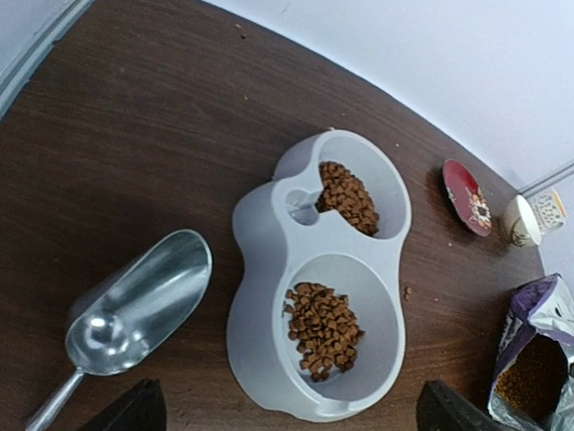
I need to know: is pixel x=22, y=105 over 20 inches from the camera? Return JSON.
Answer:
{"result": false}
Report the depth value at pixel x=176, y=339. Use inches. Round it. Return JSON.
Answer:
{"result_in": 9}
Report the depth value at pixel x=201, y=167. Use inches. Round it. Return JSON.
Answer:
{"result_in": 12}
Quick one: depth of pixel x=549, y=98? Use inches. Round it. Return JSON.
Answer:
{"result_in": 22}
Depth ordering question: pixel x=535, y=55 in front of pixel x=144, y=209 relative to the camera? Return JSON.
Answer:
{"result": false}
